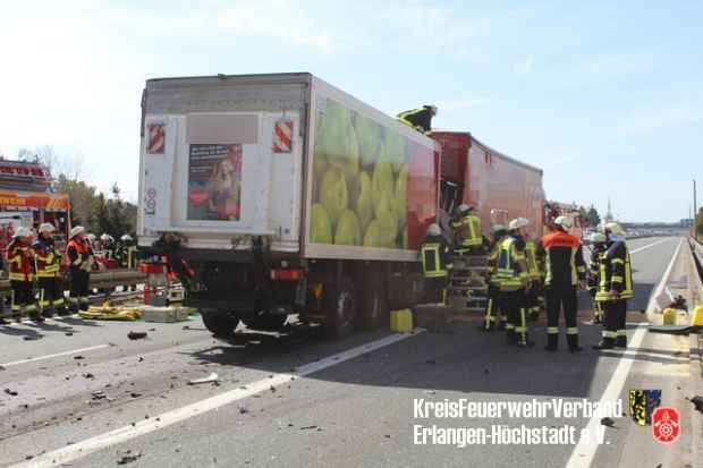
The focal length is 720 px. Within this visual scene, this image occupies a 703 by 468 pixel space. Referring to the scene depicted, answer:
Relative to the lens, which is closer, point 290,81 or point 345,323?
point 290,81

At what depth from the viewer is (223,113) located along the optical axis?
900 centimetres

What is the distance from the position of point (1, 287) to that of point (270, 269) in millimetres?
6768

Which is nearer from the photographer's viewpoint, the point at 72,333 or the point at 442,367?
the point at 442,367

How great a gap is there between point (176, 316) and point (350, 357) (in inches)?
187

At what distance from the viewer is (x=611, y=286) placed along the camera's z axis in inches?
373

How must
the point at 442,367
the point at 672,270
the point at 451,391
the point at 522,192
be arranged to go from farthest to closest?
the point at 672,270 → the point at 522,192 → the point at 442,367 → the point at 451,391

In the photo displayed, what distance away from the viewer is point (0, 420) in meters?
5.72

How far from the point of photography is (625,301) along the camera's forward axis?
9633 millimetres

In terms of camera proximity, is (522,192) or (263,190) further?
(522,192)

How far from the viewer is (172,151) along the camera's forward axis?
30.3 ft

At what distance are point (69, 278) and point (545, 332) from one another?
9.04 meters

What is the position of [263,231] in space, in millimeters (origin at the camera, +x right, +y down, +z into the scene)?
(-1059, -27, 8695)

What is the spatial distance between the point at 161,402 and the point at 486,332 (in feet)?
20.4

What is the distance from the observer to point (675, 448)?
524 cm

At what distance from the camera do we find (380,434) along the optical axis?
17.8ft

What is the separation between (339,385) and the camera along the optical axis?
7.10 meters

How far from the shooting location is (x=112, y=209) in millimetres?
47344

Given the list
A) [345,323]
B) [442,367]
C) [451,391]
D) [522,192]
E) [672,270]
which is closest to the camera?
[451,391]

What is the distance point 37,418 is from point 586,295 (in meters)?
16.0

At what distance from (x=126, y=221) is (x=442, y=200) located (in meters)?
37.2

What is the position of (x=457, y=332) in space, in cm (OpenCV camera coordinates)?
(165, 153, 1120)

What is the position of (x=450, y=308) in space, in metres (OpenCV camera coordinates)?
(1.62, 1.22, 11.77)
